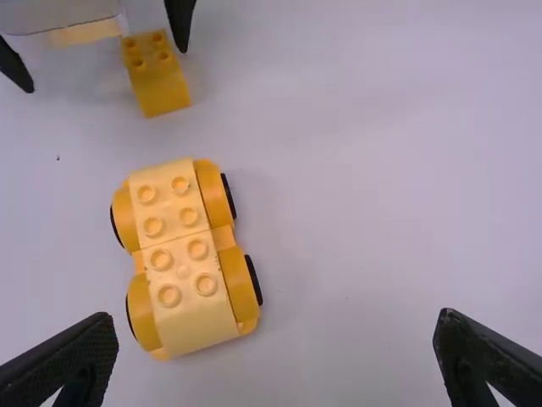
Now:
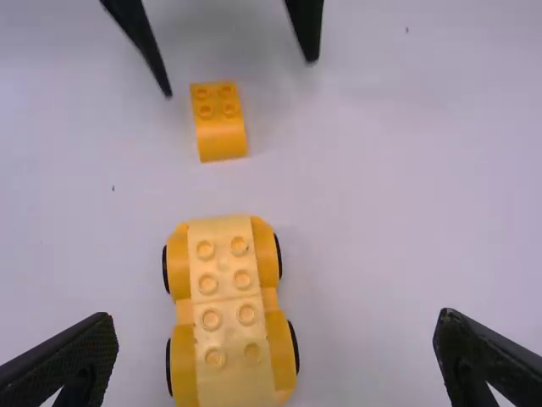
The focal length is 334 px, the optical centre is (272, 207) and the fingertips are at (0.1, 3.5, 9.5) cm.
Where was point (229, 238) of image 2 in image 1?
[170, 179]
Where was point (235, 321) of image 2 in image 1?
[185, 257]
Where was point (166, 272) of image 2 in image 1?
[114, 225]
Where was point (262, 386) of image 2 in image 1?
[222, 318]
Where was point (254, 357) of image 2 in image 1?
[209, 289]
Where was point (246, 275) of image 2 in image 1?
[191, 212]
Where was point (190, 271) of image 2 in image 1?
[135, 218]
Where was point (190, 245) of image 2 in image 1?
[131, 193]
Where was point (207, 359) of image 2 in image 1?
[161, 297]
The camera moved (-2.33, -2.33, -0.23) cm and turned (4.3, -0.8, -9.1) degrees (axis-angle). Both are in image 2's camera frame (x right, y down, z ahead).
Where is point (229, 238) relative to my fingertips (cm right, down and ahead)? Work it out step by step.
Match in image 1: (170, 179)
Lens distortion: small
Without the rotation = (170, 179) rotated by (-4.3, 0.8, 9.1) degrees = (179, 189)
Shift in x = 179 - 229 = -50 px
Pixels from centre = 179 - 272 = -93 px
Depth = (focal length * move right - pixels from centre * move ahead) / shift = (334 * (-2.33) - (-93) * (-0.23)) / (-50) = (-778.22 - 21.39) / (-50) = -799.61 / (-50) = 16.0 cm
Right of the camera = (x - centre x) * depth / focal length = (229 - 272) * 16.0 / 334 = -2.1 cm
Down from the camera = (y - centre y) * depth / focal length = (238 - 207) * 16.0 / 334 = 1.5 cm
From the fingertips = (right, down, depth) - fingertips = (-2.1, 1.5, 16.0) - (0.1, 3.5, 9.5) = (-2.2, -2.0, 6.5) cm
Between the fingers? no
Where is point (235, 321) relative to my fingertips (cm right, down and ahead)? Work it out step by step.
Match in image 1: (185, 257)
Lens distortion: small
Without the rotation = (185, 257) rotated by (-4.3, 0.8, 9.1) degrees = (180, 268)
Shift in x = 180 - 235 = -55 px
Pixels from centre = 180 - 272 = -92 px
Depth = (focal length * move right - pixels from centre * move ahead) / shift = (334 * (-2.33) - (-92) * (-0.23)) / (-55) = (-778.22 - 21.16) / (-55) = -799.38 / (-55) = 14.5 cm
Right of the camera = (x - centre x) * depth / focal length = (235 - 272) * 14.5 / 334 = -1.6 cm
Down from the camera = (y - centre y) * depth / focal length = (321 - 207) * 14.5 / 334 = 4.9 cm
From the fingertips = (right, down, depth) - fingertips = (-1.6, 4.9, 14.5) - (0.1, 3.5, 9.5) = (-1.7, 1.4, 5.0) cm
Between the fingers? no
